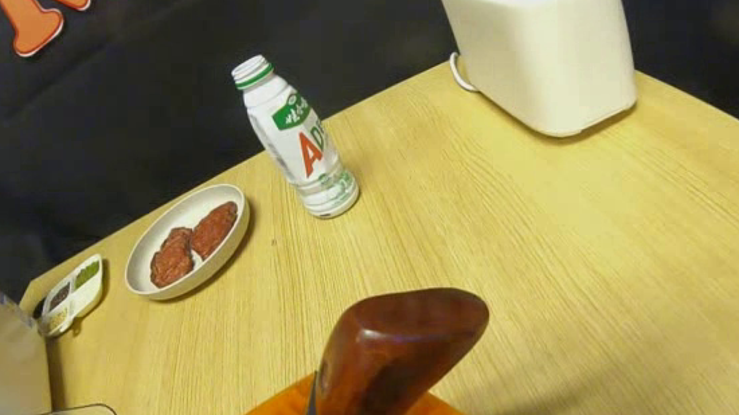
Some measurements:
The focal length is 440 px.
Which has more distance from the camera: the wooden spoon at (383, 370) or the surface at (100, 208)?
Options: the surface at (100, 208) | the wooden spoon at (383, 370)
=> the surface at (100, 208)
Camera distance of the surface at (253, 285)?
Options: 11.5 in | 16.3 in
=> 16.3 in
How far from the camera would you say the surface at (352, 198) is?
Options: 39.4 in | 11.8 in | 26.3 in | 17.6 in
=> 17.6 in
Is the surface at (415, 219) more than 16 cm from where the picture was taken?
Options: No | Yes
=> Yes
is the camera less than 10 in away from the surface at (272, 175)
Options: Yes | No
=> No
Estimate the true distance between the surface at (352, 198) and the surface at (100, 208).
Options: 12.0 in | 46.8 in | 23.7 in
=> 23.7 in
